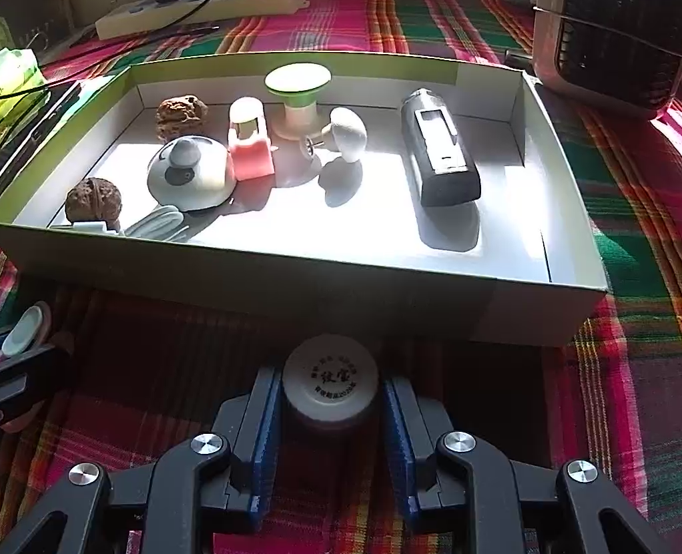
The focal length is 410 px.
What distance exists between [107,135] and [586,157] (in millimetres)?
287

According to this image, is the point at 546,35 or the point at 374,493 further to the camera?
the point at 546,35

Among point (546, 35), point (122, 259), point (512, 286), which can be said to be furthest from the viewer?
point (546, 35)

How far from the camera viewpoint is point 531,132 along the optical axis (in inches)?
7.04

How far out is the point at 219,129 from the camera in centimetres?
21.4

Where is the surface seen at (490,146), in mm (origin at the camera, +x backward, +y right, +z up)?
(-200, 80, 69)

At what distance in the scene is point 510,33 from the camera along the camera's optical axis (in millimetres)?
332

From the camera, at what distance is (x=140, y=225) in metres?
0.157

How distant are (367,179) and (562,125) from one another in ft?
0.472

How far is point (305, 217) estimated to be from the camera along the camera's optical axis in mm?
172

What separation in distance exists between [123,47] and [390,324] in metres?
0.428

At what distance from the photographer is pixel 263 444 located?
0.269 ft

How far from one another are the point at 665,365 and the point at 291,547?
15.2cm

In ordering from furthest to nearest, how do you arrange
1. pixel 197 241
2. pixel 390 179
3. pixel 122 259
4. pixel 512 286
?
pixel 390 179, pixel 197 241, pixel 122 259, pixel 512 286

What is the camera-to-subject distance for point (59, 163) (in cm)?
17.3

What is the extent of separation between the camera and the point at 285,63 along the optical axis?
0.209m

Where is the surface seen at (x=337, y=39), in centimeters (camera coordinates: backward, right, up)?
(-29.8, -0.1, 19.5)

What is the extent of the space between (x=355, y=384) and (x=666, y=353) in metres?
0.131

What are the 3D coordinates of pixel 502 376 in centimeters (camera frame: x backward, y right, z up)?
(-12.9, 5.5, -3.4)

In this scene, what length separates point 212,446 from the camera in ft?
0.257

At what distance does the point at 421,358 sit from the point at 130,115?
0.761ft

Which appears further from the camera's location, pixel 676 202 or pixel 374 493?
pixel 676 202

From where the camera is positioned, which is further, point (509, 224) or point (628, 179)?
point (628, 179)
